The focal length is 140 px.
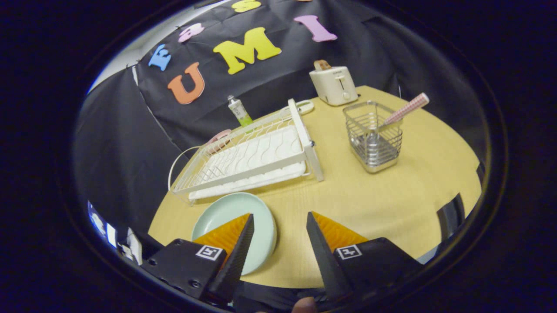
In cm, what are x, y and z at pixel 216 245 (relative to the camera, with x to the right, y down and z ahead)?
(-4.6, 6.9, 7.1)

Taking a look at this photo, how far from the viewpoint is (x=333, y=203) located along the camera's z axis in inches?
7.73

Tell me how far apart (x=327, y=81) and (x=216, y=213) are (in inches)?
21.45

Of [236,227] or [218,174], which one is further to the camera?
[218,174]

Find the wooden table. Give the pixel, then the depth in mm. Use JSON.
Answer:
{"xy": [370, 204], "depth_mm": 165}

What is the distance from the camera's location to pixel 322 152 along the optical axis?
30.1 cm

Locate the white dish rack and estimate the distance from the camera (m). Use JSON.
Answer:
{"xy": [252, 158], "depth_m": 0.396}

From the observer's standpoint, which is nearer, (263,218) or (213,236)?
(213,236)

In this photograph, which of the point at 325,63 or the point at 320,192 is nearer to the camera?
the point at 320,192

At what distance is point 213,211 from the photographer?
272mm

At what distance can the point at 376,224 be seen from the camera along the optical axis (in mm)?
136

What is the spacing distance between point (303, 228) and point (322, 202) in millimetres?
57

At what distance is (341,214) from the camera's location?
17.5 cm

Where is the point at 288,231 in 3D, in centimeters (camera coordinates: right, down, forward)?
(0.9, 12.8, 18.7)

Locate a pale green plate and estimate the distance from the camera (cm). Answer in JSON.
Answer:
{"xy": [230, 213], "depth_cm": 26.3}

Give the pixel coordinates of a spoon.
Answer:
[403,111]

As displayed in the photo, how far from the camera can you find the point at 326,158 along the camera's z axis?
282mm

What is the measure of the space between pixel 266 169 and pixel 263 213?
0.290 ft

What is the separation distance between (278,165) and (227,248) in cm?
15.8

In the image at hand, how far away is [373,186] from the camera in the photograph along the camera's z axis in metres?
0.184

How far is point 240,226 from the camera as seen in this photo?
4.21 inches

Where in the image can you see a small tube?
(239, 111)

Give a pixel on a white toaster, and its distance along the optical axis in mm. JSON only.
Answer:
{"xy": [334, 84], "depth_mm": 385}
